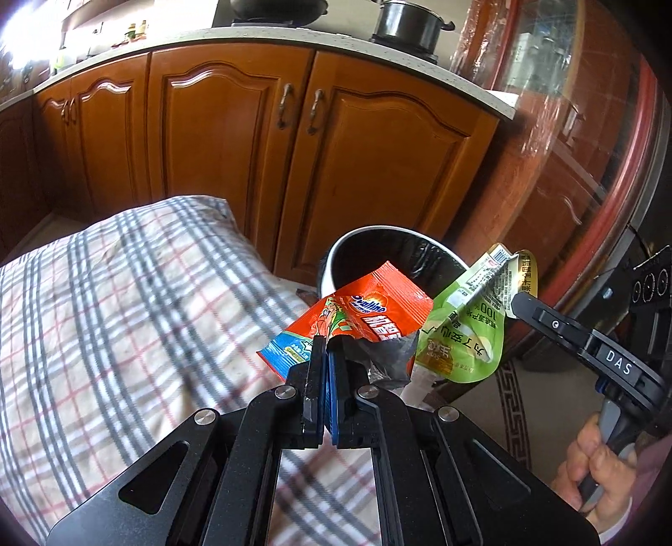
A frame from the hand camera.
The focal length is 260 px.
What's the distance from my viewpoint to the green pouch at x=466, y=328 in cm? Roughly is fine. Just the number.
14
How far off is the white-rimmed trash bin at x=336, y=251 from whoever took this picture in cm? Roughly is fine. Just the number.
27
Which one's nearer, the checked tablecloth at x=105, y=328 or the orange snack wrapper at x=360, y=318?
orange snack wrapper
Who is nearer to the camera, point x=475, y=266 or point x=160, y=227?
point x=475, y=266
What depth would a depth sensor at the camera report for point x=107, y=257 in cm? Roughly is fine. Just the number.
21
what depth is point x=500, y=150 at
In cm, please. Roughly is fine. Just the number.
52
